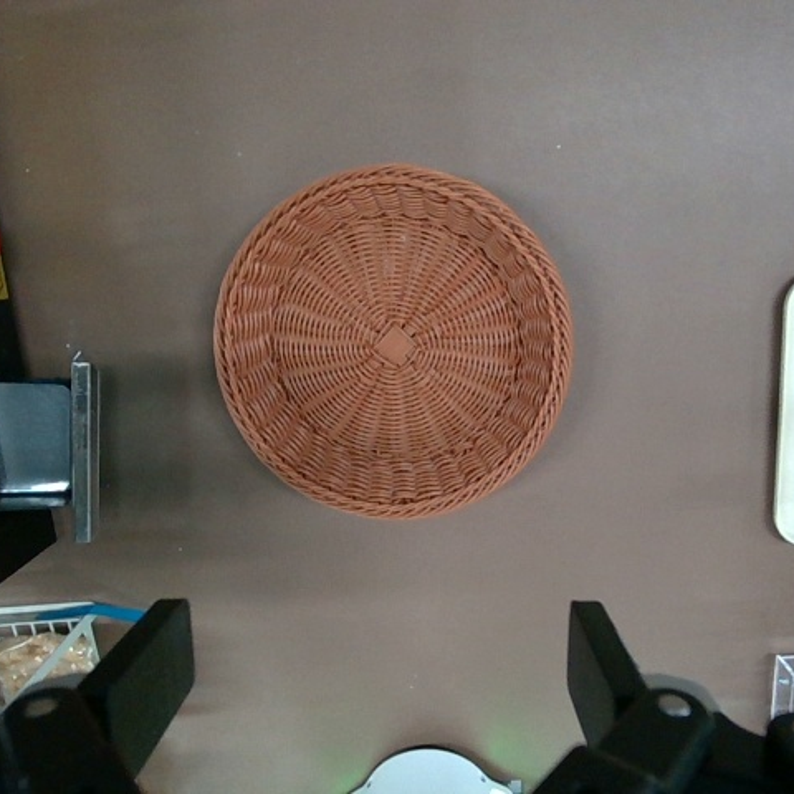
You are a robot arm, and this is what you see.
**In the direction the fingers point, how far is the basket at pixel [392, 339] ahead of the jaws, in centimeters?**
41.2 centimeters ahead.

